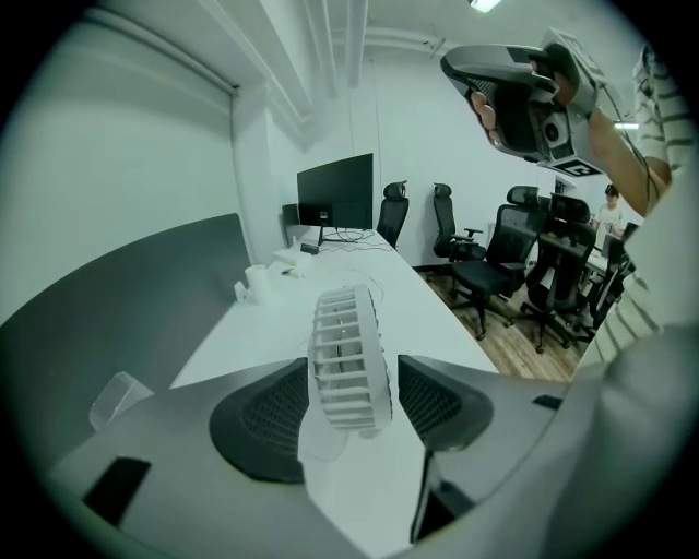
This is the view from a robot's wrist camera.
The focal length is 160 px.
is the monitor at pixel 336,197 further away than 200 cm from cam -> no
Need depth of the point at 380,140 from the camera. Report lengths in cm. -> about 148.1 cm
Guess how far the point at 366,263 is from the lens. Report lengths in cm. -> about 65.7 cm
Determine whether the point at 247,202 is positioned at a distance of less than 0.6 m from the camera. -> no
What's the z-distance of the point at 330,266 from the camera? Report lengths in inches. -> about 25.1 in
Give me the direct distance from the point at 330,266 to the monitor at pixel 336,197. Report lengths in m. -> about 0.424 m
